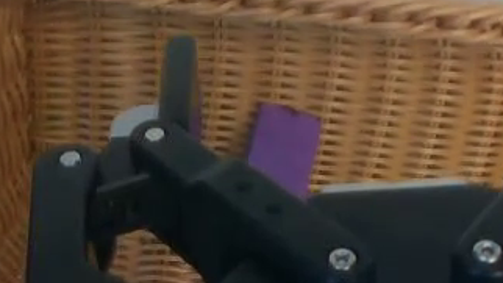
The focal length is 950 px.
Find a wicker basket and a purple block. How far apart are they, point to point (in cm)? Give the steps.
Wicker basket: pixel (41, 42), depth ≈ 42.0 cm
Purple block: pixel (288, 135), depth ≈ 43.0 cm
Difference across the image ≈ 11.7 cm
Depth difference = 43.0 - 42.0 = 1.0 cm
Straight-line distance = sqrt(difference across the image^2 + depth difference^2) = sqrt(11.7^2 + 1.0^2) = 11.7 cm
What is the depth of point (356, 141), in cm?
44.1
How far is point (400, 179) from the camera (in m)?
0.449
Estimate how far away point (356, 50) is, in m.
0.418
